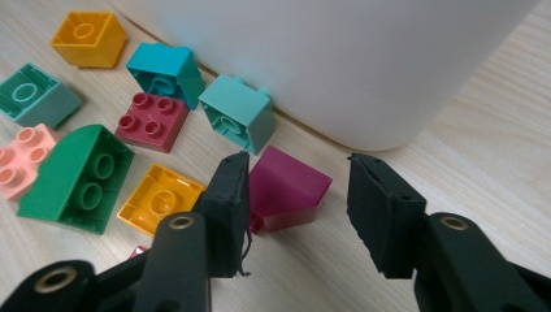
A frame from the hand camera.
<question>Were the green arched brick at (78, 178) swapped with the mint brick at (237, 120), would the green arched brick at (78, 178) move toward the right side of the frame?
A) yes B) no</question>
<answer>A</answer>
<question>For someone opposite the camera, to bring the mint brick at (237, 120) closer to the green arched brick at (78, 178), should I say move it to your right or left?
A) left B) right</question>
<answer>B</answer>
<question>Should I advise someone starting from the magenta brick at (286, 189) to search to the left in the image for the yellow brick at (159, 198)?
A) no B) yes</question>
<answer>B</answer>
<question>Turn the picture a quarter turn clockwise: would the yellow brick at (159, 198) be above or below the magenta brick at (286, 189)?
A) above B) below</question>
<answer>A</answer>
<question>If this image loads line by line from the top down, which of the green arched brick at (78, 178) or the mint brick at (237, 120) appears on screen first?
A) the mint brick B) the green arched brick</question>
<answer>A</answer>
